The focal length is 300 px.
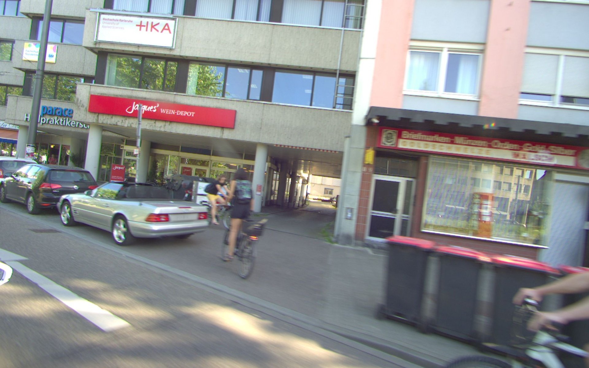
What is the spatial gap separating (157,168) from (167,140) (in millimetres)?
2972

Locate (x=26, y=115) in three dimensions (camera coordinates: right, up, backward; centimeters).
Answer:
(-1918, 527, -2154)

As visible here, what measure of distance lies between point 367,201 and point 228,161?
14444 millimetres

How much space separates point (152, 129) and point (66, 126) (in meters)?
10.4

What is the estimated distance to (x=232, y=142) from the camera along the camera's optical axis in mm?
16571

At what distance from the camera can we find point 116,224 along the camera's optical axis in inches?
259

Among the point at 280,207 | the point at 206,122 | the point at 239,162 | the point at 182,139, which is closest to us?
the point at 206,122

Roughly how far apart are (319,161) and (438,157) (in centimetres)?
1161

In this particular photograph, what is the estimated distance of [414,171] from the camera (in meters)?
10.2

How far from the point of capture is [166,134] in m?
16.7

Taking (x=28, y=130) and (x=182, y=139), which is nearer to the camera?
(x=182, y=139)

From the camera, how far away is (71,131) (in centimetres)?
2138

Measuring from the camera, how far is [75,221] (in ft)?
25.4

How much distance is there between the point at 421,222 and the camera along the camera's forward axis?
9.09 meters

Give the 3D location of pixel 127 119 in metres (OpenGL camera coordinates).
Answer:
(-8.88, 3.71, -15.98)

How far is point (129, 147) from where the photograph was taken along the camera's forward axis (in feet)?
73.0

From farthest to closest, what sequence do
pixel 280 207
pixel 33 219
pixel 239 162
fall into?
pixel 280 207 → pixel 239 162 → pixel 33 219

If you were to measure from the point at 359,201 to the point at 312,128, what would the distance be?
22.6 ft

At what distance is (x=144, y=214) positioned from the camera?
6168 millimetres

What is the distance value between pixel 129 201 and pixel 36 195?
429 cm

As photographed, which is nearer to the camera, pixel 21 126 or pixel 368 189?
pixel 368 189

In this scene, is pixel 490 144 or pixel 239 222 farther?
pixel 490 144

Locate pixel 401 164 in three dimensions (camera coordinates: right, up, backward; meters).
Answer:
(4.27, 1.07, -12.29)
